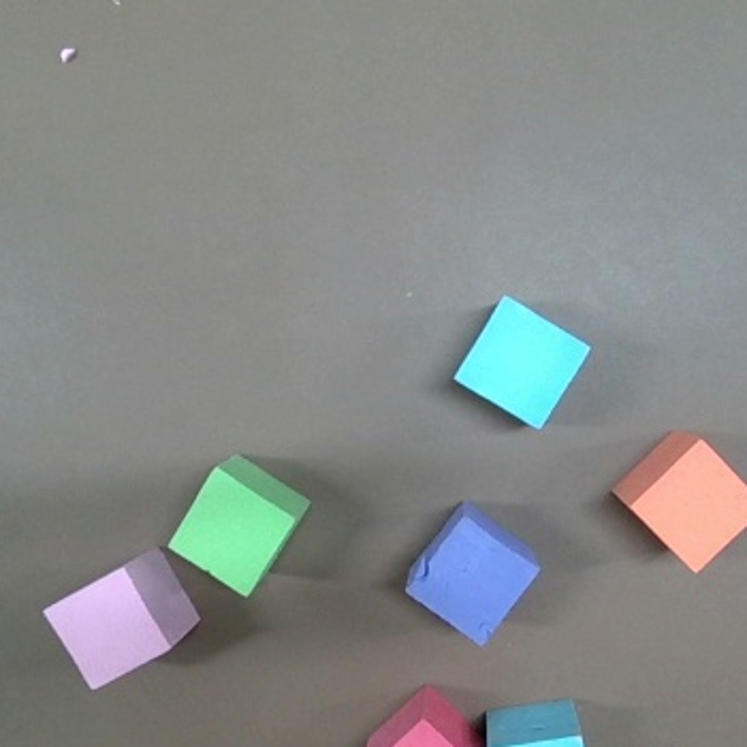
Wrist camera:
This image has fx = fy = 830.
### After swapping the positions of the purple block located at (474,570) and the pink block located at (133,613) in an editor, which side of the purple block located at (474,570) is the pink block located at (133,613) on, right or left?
right

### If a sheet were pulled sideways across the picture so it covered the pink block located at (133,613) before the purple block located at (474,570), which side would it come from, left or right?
left

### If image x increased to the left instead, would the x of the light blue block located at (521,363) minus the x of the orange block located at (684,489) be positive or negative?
positive

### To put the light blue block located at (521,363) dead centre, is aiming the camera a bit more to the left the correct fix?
no

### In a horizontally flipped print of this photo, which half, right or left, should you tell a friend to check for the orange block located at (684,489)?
left

